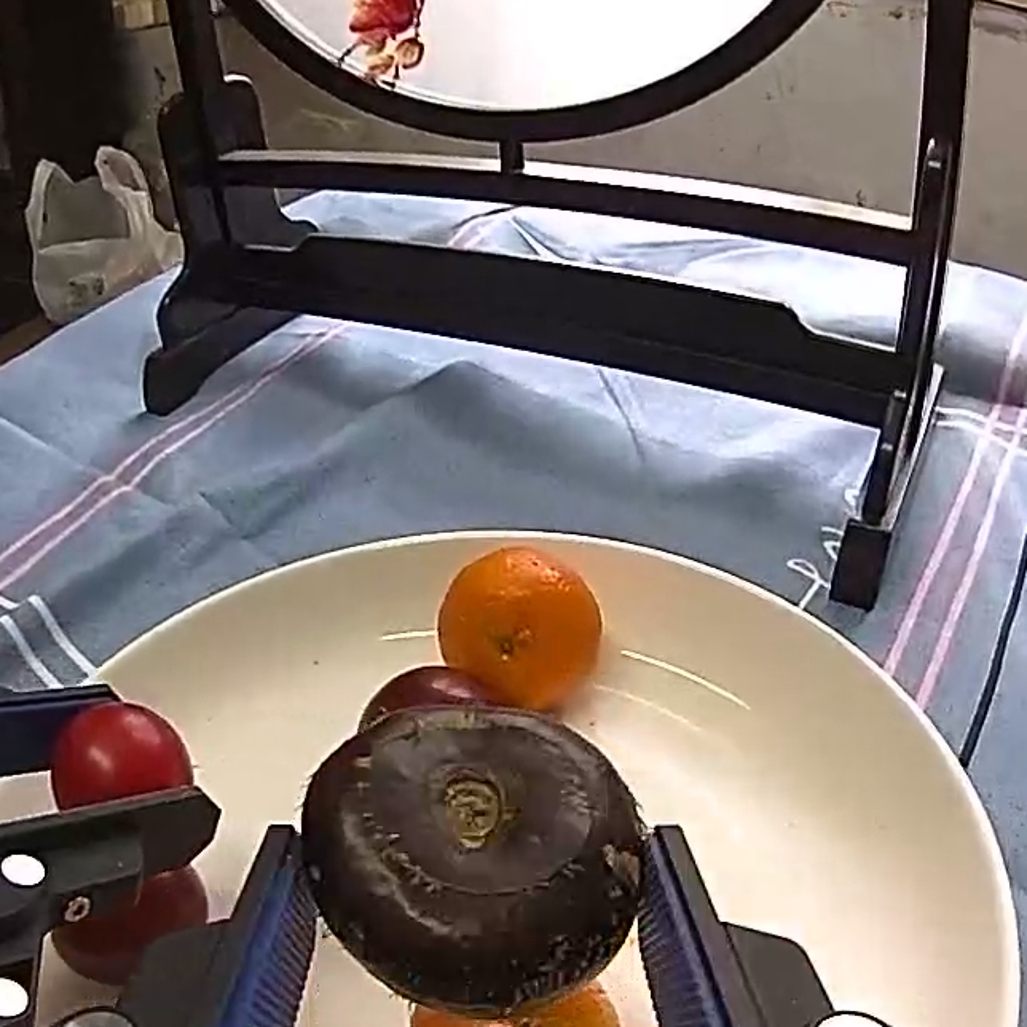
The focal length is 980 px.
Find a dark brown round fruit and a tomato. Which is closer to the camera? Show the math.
Dark brown round fruit: at (474, 852), depth ~ 10.9 cm
Tomato: at (118, 756), depth ~ 17.8 cm
Comparison: 10.9 < 17.8
Closer to the camera: dark brown round fruit
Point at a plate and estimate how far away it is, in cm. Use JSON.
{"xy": [889, 860], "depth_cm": 22.0}
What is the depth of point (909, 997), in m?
0.194
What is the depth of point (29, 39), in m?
1.224
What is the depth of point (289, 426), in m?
0.426
